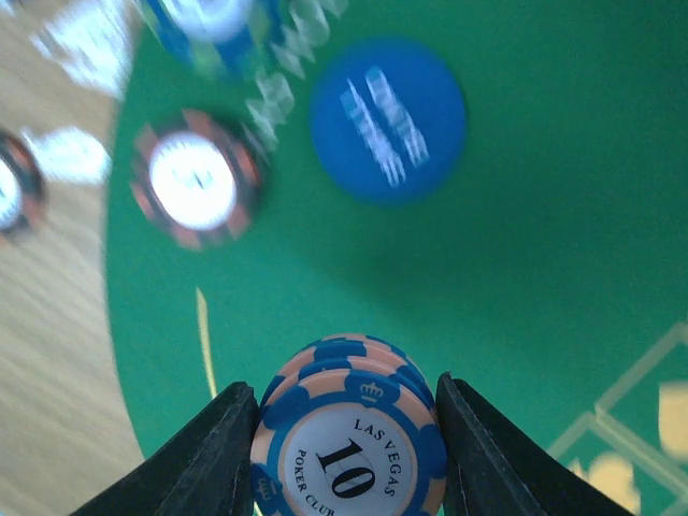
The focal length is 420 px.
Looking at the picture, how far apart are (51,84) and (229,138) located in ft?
0.219

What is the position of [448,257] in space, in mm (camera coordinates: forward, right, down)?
(145, 36, -1)

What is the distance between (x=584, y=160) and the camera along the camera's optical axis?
0.448ft

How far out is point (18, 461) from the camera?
173 millimetres

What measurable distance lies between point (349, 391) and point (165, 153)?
0.096 metres

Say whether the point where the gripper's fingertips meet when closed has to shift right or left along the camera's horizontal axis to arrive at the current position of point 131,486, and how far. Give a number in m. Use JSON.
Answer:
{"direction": "left", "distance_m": 0.029}

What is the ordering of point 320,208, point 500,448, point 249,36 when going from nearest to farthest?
point 500,448, point 249,36, point 320,208

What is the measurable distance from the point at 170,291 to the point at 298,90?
0.084 m

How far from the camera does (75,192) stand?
148mm

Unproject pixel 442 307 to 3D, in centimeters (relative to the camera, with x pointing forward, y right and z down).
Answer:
(15.0, 3.4, 1.7)

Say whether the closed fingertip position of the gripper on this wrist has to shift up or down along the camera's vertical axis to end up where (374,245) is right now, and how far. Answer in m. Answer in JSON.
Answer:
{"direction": "up", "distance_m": 0.038}

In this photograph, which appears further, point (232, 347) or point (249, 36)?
point (232, 347)

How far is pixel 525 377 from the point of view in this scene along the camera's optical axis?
154mm

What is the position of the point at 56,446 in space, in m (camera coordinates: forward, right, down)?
(0.171, -0.119, 0.077)

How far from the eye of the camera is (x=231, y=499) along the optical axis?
0.080m

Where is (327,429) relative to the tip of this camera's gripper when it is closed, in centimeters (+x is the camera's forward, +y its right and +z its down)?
(-1.4, -0.4, 0.0)

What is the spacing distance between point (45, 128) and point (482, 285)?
0.528ft

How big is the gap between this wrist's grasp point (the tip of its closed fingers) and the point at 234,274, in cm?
7.3

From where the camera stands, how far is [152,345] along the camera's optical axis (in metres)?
0.158

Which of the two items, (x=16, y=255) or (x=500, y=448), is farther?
(x=16, y=255)

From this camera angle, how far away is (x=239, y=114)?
0.138 meters

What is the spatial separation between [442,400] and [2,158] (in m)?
0.162

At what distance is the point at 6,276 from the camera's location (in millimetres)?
156

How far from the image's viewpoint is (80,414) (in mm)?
167

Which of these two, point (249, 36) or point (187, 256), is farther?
point (187, 256)

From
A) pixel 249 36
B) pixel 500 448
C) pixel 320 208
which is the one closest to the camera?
pixel 500 448

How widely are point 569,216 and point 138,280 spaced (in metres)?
0.153
